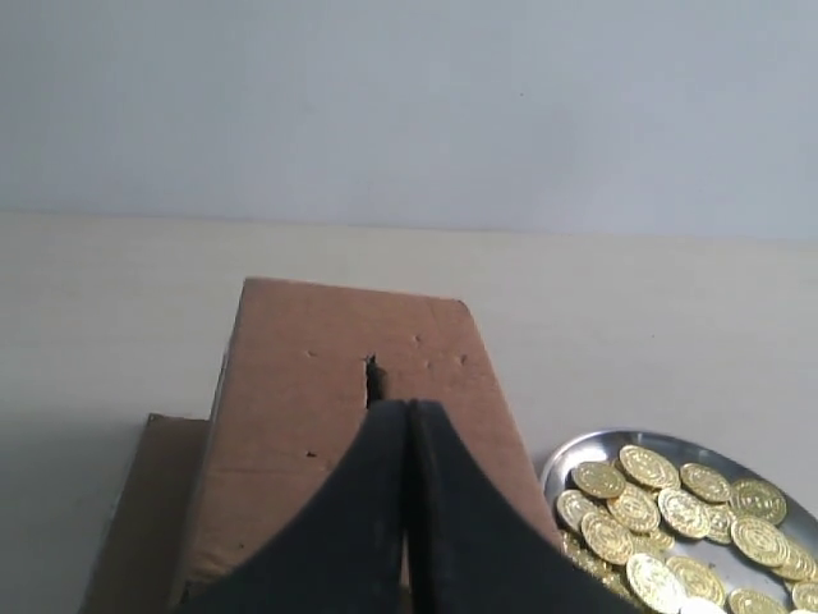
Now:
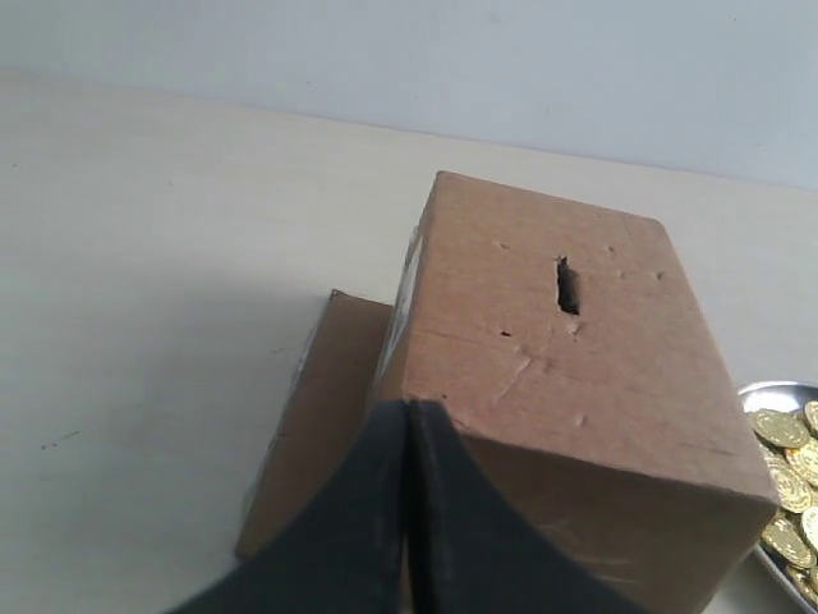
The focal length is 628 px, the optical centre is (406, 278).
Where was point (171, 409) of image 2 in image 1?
out of view
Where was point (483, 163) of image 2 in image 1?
[311, 250]
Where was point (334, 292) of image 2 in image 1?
[151, 417]
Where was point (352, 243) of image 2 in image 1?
[171, 356]
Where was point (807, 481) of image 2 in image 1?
[628, 528]
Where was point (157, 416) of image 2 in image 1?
out of view
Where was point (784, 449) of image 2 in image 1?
[605, 500]
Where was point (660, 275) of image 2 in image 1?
[463, 359]
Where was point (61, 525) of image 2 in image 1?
out of view
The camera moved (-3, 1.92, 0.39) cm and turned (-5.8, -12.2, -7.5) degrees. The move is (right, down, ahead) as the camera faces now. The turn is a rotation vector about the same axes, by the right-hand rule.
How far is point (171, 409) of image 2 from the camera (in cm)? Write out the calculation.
Match in image 1: out of view, so can't triangulate
Estimated depth ≈ 32.2 cm
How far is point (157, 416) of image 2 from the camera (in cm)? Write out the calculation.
Match in image 1: out of view, so can't triangulate
Estimated depth ≈ 31.7 cm
